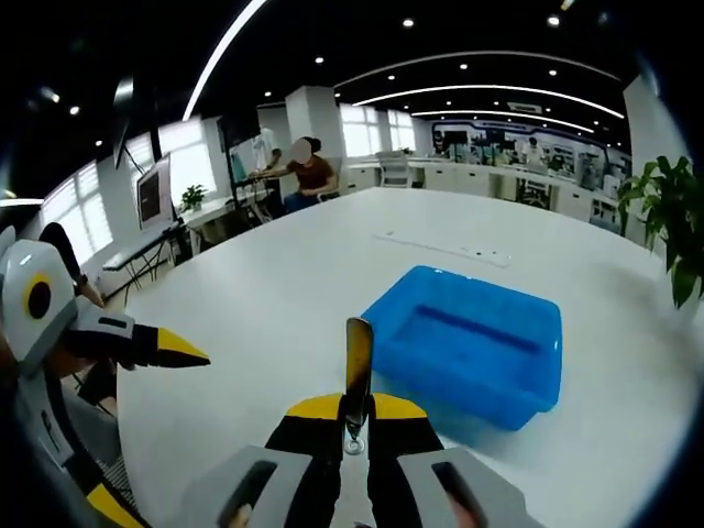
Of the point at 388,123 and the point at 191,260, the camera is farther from the point at 388,123.
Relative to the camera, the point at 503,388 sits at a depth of twelve centimetres.
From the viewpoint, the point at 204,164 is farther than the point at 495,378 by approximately two hundred sixty-six centimetres.
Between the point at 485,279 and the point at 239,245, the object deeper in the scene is the point at 239,245.
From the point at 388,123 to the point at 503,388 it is five hundred ninety-nine centimetres.
